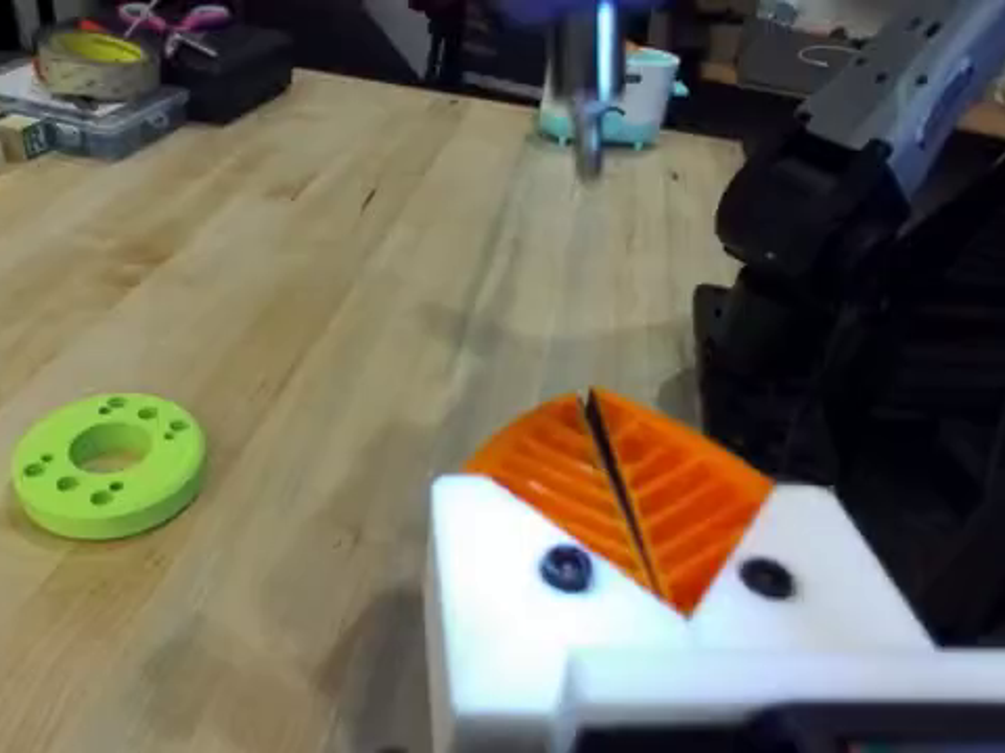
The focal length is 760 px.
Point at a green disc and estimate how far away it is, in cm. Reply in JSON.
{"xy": [107, 459], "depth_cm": 38.4}
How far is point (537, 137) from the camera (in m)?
0.837
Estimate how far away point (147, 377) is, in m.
0.445
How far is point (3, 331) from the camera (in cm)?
46.9
